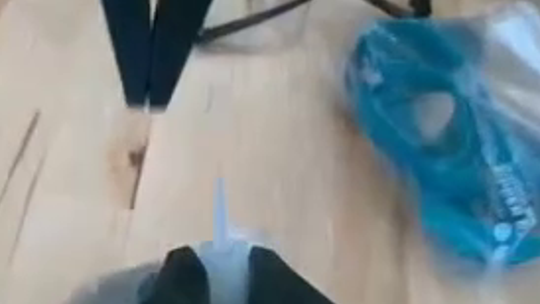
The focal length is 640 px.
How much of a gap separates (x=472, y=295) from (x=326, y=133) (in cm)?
10.1

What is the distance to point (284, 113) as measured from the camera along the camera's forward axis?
33.1 cm

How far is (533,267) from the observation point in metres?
0.324

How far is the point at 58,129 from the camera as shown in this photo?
28.5cm

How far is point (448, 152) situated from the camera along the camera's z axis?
0.298m

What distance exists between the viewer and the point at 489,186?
0.288 meters

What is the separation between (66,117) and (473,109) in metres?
0.186

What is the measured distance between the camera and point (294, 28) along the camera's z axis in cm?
36.8

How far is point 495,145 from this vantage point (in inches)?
11.83

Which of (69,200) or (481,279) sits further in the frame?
(481,279)

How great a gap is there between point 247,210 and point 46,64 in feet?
0.395

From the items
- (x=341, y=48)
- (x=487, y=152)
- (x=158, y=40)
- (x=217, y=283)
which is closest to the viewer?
(x=217, y=283)

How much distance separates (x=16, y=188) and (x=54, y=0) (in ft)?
0.374

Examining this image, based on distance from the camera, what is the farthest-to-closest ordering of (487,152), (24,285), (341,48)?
(341,48)
(487,152)
(24,285)

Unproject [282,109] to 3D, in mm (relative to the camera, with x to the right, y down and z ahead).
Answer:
(5, -21, 332)

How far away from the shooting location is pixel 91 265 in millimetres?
255

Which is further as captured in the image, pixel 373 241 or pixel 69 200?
pixel 373 241

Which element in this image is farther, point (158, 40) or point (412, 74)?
point (412, 74)

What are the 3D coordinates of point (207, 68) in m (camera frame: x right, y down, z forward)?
(-0.033, -0.043, 0.333)

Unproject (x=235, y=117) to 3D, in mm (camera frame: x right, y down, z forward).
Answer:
(-18, -17, 320)

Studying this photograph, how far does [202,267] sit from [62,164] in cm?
19.7

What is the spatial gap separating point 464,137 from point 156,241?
0.144 m

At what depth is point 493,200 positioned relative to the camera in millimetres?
286
